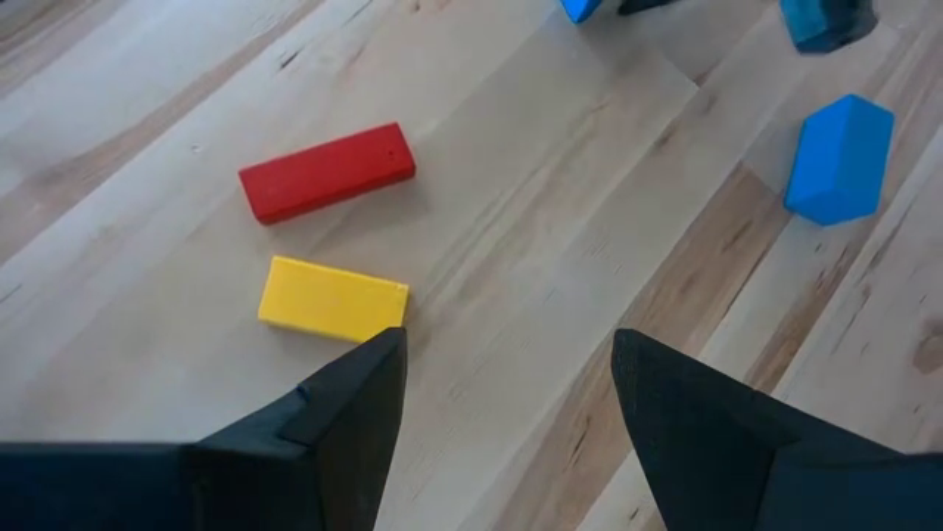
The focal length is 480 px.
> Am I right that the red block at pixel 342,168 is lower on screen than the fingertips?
No.
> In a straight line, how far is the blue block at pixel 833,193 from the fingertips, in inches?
Around 9.0 inches, I'd say.
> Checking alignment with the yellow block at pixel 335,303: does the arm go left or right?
Left, that's it.
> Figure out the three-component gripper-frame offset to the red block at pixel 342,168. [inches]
2.8 inches left, 1.0 inches up and 4.9 inches forward in the gripper frame.
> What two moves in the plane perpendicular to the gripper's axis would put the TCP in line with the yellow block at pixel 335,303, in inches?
Aligning the claw with the yellow block at pixel 335,303 in the tool frame takes 2.8 inches left and 1.2 inches down.
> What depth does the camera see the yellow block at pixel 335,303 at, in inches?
Depth: 8.2 inches.
